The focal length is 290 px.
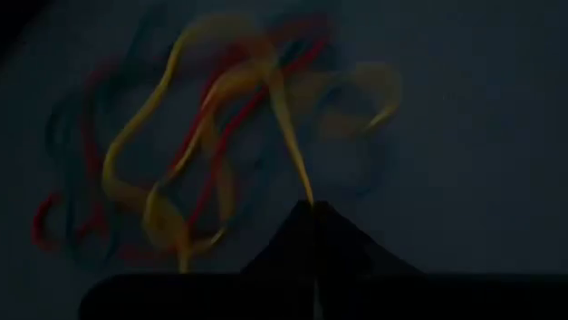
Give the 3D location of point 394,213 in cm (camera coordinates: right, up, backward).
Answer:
(4.7, -2.3, -12.3)

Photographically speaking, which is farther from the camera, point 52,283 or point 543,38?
point 543,38

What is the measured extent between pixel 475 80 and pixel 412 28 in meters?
0.04

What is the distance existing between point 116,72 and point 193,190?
0.08 meters

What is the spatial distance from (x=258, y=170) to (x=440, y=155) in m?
0.08

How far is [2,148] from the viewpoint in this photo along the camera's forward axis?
0.464 feet

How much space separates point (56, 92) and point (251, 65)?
0.10m

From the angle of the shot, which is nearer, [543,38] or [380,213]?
[380,213]

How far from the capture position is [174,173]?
0.13 meters

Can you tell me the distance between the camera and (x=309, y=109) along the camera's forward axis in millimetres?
139

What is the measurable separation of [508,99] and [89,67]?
0.682ft

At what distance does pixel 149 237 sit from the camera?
12.6 centimetres

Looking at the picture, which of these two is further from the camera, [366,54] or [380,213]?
[366,54]

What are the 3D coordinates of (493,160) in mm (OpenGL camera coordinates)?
(92, 0, -128)

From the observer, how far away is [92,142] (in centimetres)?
14.0

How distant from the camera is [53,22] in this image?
0.535ft

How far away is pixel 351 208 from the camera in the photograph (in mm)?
125

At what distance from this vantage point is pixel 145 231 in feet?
0.42

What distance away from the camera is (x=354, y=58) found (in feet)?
0.48

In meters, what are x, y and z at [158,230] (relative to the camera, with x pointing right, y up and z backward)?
(-0.054, -0.031, -0.127)

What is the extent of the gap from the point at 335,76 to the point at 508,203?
9.4 centimetres
